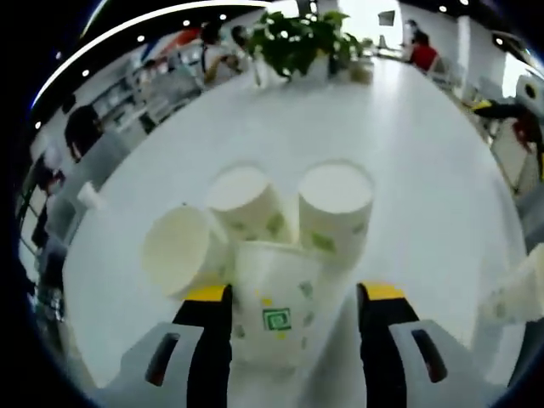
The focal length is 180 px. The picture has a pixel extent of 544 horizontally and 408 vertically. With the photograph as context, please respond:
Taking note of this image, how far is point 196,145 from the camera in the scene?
0.366 m

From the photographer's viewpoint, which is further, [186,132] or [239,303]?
[186,132]

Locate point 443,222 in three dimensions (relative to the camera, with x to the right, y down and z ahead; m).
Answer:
(0.193, 0.018, 0.169)

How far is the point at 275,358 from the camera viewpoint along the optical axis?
8.5cm

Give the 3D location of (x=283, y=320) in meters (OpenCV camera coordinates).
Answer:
(-0.004, 0.069, 0.096)

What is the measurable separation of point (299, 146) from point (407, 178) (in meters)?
0.179

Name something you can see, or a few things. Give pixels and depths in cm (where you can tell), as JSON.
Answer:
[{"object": "white table", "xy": [409, 144], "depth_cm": 26.3}, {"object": "potted plant", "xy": [297, 37]}, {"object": "tilted cup", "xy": [179, 251], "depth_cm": 10.8}]

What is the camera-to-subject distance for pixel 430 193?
0.645 ft

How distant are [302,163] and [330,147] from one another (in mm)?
59

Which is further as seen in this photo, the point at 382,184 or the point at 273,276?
the point at 382,184

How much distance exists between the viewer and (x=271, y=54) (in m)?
0.406

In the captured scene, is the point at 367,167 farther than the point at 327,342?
Yes

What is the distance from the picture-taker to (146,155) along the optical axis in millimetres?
424

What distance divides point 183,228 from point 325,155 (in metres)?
0.223

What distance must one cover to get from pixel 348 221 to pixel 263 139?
26.5 centimetres

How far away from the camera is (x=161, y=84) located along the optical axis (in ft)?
4.642

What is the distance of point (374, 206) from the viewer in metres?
0.201

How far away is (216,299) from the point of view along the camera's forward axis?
8.7cm
